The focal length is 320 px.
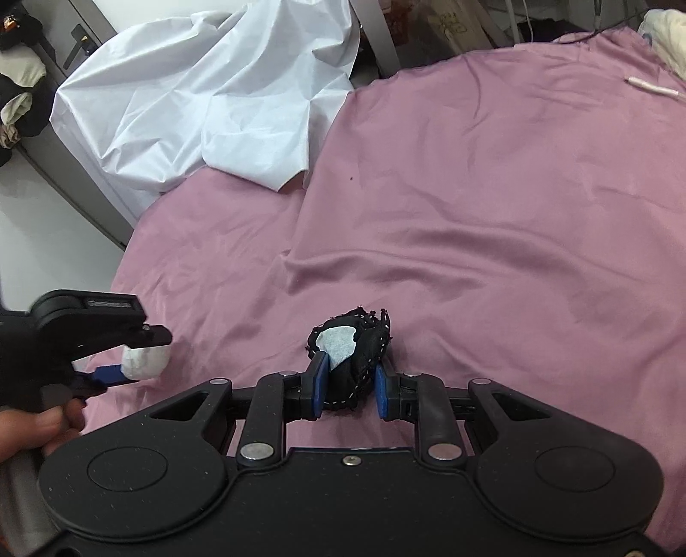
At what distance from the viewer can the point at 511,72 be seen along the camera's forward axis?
25.3 cm

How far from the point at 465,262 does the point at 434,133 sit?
0.137 m

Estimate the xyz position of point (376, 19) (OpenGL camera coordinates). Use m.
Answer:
(0.039, 0.408, -0.372)

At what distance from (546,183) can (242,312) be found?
0.776ft

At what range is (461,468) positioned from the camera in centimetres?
5.2

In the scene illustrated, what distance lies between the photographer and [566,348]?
118 mm

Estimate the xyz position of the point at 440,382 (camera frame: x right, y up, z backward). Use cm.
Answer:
(2.7, -3.0, -9.1)

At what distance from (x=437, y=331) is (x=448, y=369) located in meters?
0.022

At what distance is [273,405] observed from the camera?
0.248ft

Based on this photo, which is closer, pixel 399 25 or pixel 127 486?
pixel 127 486

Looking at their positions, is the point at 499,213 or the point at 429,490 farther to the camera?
the point at 499,213

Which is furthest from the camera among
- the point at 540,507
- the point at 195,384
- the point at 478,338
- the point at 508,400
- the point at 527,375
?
the point at 195,384

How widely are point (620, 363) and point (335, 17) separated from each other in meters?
0.533

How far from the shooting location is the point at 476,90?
9.92 inches

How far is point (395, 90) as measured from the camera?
30.1 centimetres

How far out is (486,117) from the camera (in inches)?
8.95

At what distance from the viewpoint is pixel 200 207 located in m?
0.361

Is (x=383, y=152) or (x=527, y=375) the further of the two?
(x=383, y=152)

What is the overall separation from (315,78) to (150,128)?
30.8cm

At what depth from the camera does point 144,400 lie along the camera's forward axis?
225 mm

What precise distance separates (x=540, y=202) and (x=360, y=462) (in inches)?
7.14

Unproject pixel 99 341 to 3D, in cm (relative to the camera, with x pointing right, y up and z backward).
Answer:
(-15.5, -3.6, -15.0)

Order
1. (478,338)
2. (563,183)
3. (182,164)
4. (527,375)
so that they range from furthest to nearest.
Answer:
(182,164)
(563,183)
(478,338)
(527,375)
